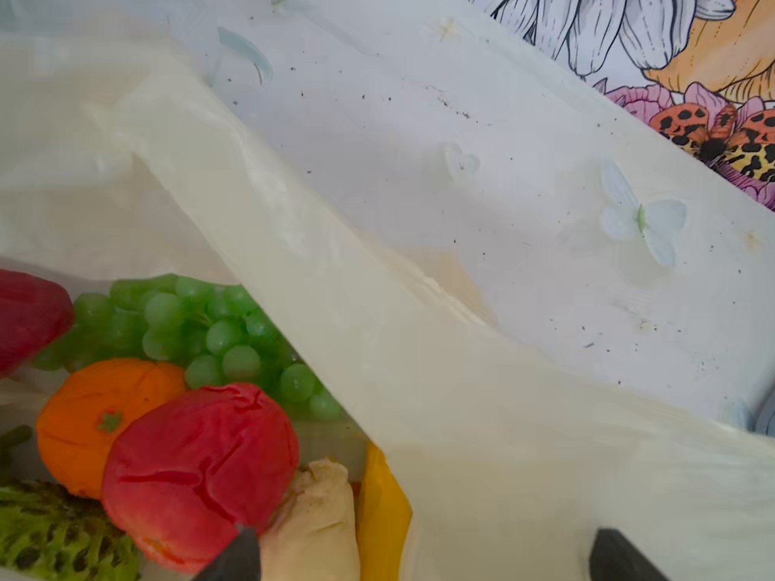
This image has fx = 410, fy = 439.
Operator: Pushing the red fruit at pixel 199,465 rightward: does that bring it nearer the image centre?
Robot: Yes.
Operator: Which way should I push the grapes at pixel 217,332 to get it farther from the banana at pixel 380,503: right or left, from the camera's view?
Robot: Left.
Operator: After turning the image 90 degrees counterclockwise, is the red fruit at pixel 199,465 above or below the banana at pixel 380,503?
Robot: Below.
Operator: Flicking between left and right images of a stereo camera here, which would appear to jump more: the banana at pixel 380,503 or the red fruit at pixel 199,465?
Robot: The red fruit.
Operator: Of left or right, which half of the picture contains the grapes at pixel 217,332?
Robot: Left.
